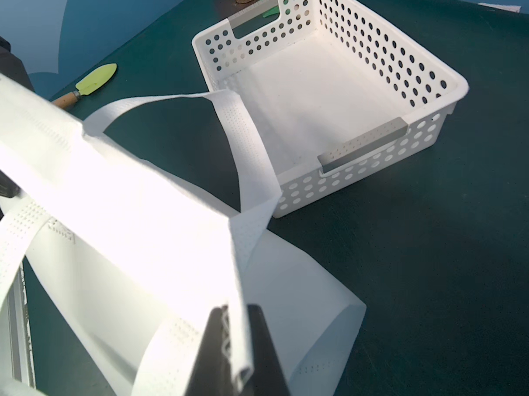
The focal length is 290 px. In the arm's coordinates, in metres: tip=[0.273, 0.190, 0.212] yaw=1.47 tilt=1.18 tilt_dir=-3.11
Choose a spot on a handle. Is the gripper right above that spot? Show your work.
Handle: pixel (387, 132)
Spot straight below the gripper: (297, 390)
Offset right in the picture ~ 0.113 m
Offset up in the picture ~ 0.165 m
Picture right, in the arm's axes = (cos(yaw), sin(yaw)) = (cos(1.47), sin(1.47)) = (0.101, 0.995)
Picture up, in the arm's axes = (-sin(yaw), cos(yaw)) = (-0.995, 0.101)
Move = offset right * picture right + offset up * picture up = 0.113 * (0.101, 0.995) + 0.165 * (-0.995, 0.101) = (-0.153, 0.129) m
Goal = tip + move = (0.273, 0.190) + (-0.153, 0.129) = (0.120, 0.319) m
Length of the move = sqrt((-0.153)**2 + 0.129**2) = 0.200 m
Lined up (within 0.02 m)? 0.200 >= 0.02, so no
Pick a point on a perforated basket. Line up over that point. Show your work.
Perforated basket: pixel (350, 97)
Spot straight below the gripper: (297, 390)
Offset right in the picture ~ 0.116 m
Offset up in the picture ~ 0.299 m
Picture right, in the arm's axes = (cos(yaw), sin(yaw)) = (cos(1.47), sin(1.47)) = (0.101, 0.995)
Picture up, in the arm's axes = (-sin(yaw), cos(yaw)) = (-0.995, 0.101)
Move = offset right * picture right + offset up * picture up = 0.116 * (0.101, 0.995) + 0.299 * (-0.995, 0.101) = (-0.286, 0.146) m
Goal = tip + move = (0.273, 0.190) + (-0.286, 0.146) = (-0.013, 0.336) m
Length of the move = sqrt((-0.286)**2 + 0.146**2) = 0.321 m
Lined up to begin with (within 0.02 m)? 0.321 >= 0.02, so no
